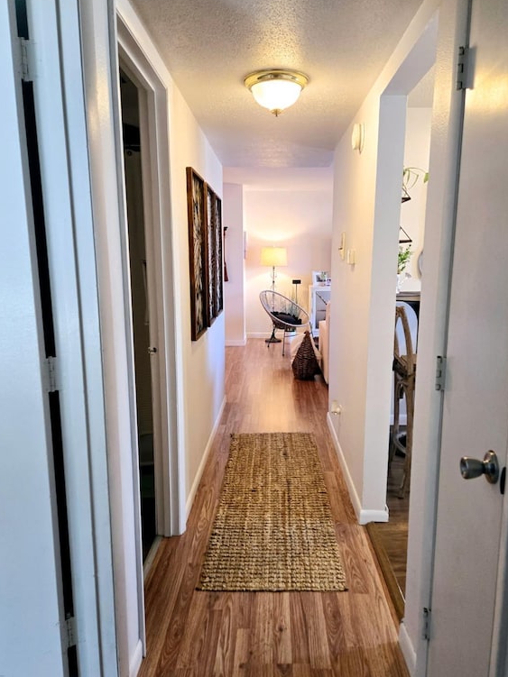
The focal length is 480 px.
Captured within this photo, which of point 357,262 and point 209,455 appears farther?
point 209,455

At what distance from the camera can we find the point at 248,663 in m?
1.65

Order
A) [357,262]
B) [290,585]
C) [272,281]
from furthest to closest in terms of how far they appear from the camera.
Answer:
[272,281] → [357,262] → [290,585]

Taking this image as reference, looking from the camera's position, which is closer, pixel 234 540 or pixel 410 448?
pixel 234 540

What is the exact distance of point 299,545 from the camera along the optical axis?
2350mm

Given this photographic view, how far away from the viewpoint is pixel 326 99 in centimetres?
257

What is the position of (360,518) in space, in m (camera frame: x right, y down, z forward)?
(0.58, 0.98, 2.55)

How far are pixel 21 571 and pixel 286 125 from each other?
2763mm

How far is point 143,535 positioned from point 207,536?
333 mm

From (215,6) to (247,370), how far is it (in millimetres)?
4666

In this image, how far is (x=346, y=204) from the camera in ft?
10.7

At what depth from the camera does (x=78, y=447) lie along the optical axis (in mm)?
1369

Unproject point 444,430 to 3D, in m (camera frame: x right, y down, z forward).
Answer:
(0.56, 0.27, 1.38)

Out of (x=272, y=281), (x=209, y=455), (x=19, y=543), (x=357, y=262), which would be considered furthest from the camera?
(x=272, y=281)

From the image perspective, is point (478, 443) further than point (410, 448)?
No

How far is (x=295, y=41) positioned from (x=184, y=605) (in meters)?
2.30

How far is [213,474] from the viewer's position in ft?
10.4

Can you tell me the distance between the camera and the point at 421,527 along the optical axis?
1.51m

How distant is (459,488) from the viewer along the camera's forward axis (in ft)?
4.02

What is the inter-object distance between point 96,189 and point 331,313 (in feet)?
9.61

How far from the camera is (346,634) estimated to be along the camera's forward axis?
70.4 inches

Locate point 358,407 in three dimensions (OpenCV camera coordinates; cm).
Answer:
(60, 40, 270)

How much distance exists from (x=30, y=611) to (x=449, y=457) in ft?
4.22
